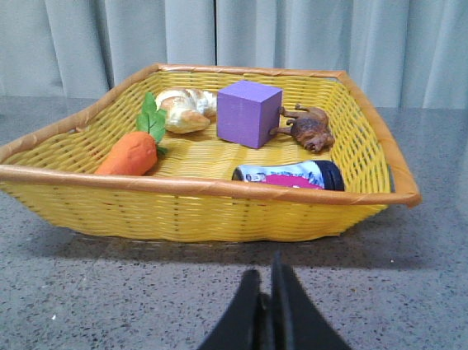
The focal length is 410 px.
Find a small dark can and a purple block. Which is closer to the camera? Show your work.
Small dark can: at (289, 175), depth ≈ 29.8 cm
Purple block: at (249, 112), depth ≈ 46.7 cm
Compare the depths: 29.8 < 46.7
Answer: small dark can
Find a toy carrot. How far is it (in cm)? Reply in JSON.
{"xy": [133, 150], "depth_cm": 38.3}
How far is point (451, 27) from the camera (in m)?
0.689
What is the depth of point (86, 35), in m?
0.712
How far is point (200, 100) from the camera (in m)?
0.531
